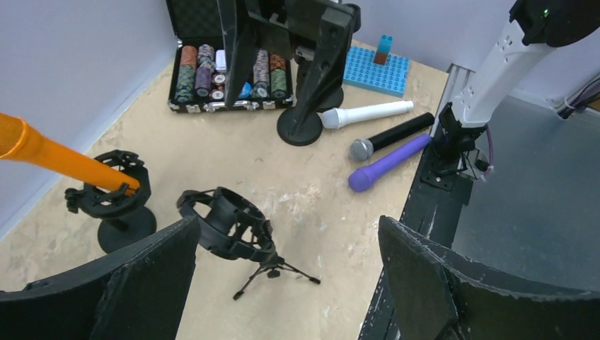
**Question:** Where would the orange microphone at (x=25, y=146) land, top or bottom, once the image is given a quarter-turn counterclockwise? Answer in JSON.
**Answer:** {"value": "bottom"}

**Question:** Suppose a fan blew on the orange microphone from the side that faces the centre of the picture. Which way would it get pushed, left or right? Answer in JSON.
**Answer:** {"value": "left"}

